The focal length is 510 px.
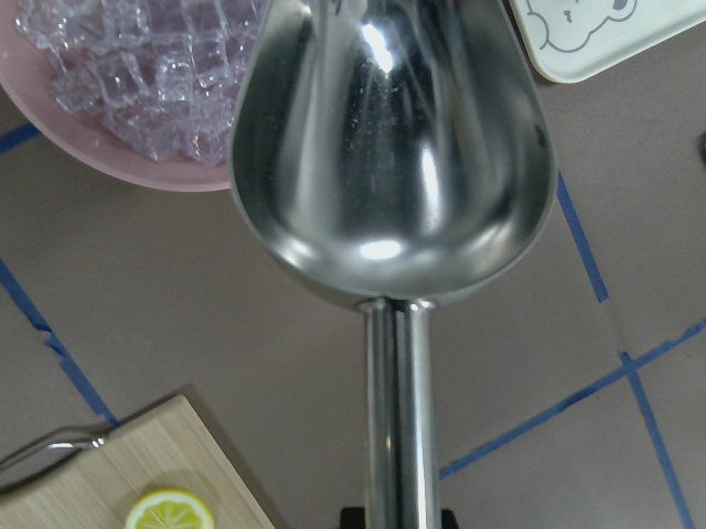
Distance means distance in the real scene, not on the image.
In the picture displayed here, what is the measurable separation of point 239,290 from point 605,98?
327mm

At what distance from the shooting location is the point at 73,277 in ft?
1.196

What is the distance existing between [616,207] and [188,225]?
13.68 inches

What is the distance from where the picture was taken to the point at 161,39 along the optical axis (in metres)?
0.298

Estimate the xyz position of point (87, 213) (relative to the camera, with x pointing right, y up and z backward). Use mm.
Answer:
(-187, 35, -358)

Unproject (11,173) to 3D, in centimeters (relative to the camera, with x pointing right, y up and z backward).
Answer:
(-23.2, 6.1, -34.5)

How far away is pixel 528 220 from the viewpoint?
127 mm

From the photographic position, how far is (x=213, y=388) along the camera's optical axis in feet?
1.310

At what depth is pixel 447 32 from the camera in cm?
13.9

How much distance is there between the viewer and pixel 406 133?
0.133 metres

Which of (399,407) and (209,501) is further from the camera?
(209,501)

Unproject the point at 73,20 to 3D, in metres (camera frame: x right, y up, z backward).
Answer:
(-0.157, 0.136, -0.284)

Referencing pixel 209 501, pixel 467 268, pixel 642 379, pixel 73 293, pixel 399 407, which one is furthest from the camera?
pixel 642 379

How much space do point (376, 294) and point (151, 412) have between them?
33.7 centimetres

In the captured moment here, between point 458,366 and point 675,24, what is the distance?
32.6cm

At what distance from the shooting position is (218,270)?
38.2cm

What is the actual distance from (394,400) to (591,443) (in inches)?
18.00

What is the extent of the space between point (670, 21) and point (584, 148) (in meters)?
0.119

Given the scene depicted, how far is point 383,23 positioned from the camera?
13.8 centimetres

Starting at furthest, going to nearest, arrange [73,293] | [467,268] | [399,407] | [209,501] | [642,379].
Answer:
[642,379], [209,501], [73,293], [467,268], [399,407]

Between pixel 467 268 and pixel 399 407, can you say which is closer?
pixel 399 407

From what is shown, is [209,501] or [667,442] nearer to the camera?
[209,501]

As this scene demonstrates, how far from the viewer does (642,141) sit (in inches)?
16.64
